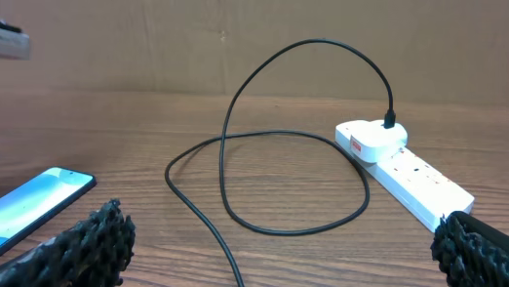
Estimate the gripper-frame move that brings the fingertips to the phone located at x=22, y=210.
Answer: left: 29.1 centimetres, down: 16.7 centimetres, forward: 18.8 centimetres
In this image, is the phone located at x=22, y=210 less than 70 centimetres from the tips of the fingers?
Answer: yes
